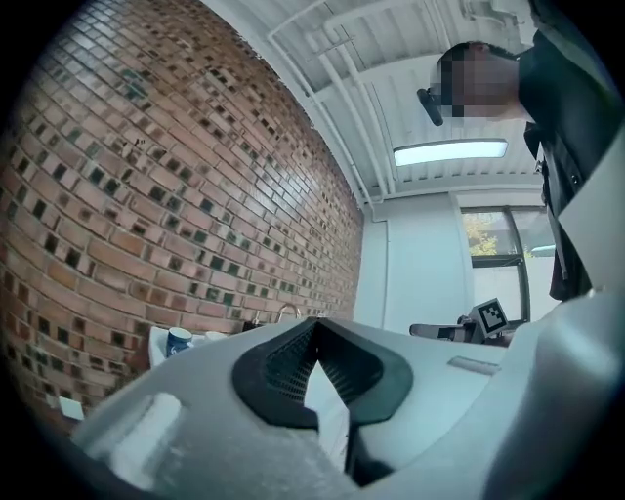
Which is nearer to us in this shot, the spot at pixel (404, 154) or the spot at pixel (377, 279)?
spot at pixel (404, 154)
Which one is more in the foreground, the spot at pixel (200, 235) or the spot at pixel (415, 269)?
spot at pixel (200, 235)
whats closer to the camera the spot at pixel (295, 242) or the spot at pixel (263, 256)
spot at pixel (263, 256)
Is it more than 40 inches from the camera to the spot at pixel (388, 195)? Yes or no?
Yes
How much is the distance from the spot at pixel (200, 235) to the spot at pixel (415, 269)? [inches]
78.4
